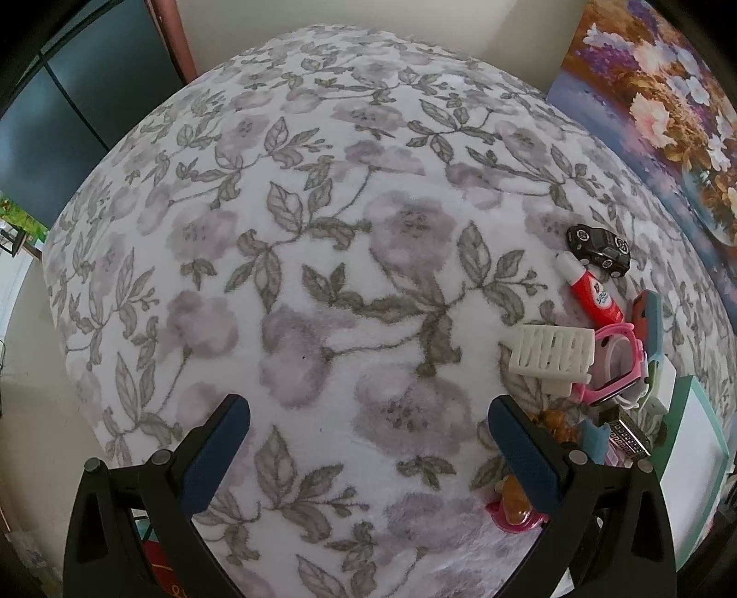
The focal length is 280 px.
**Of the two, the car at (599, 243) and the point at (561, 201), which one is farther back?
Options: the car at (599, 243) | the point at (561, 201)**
the point at (561, 201)

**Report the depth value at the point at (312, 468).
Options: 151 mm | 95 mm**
151 mm

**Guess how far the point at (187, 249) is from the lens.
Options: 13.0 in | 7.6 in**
7.6 in

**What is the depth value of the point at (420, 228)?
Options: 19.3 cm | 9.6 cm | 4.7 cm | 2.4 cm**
19.3 cm

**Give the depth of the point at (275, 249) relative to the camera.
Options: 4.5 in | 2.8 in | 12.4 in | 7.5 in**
7.5 in

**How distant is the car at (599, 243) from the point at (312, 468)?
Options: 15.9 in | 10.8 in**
10.8 in

